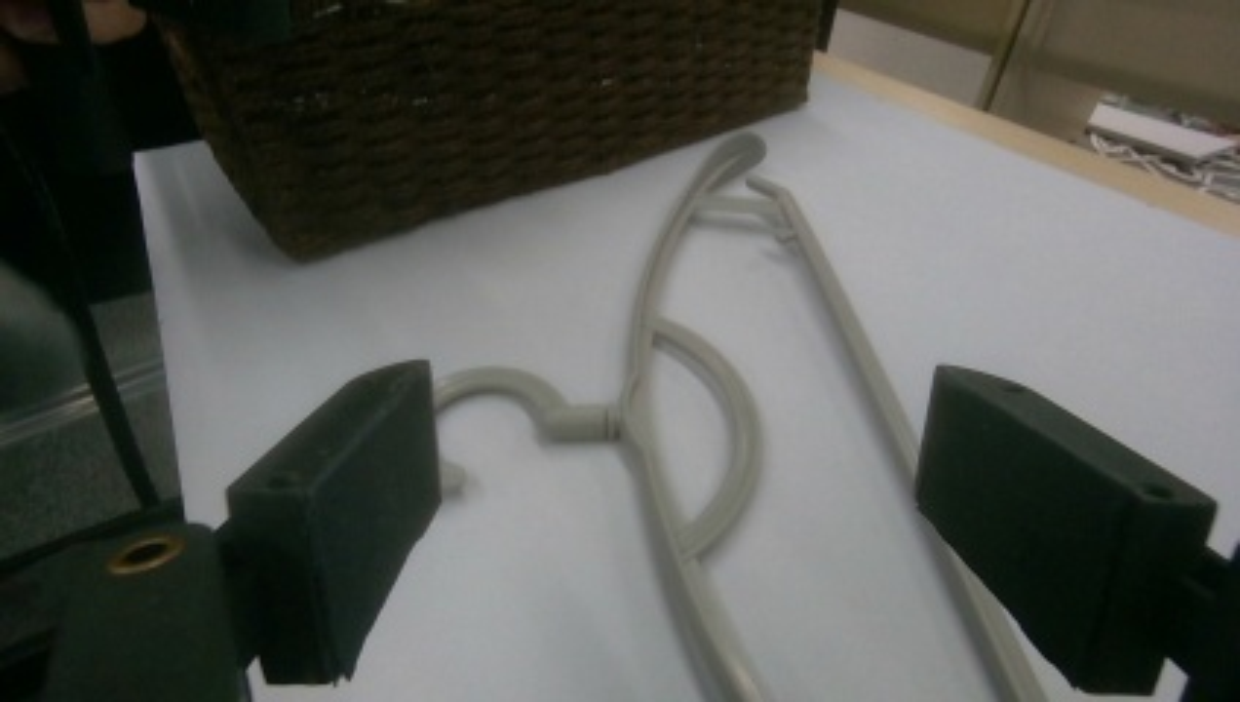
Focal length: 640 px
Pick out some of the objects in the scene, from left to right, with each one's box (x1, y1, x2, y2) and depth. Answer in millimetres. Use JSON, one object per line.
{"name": "brown wicker basket", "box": [167, 0, 819, 260], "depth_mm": 307}
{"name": "gray plastic clothes hanger", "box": [436, 135, 1044, 702], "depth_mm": 204}

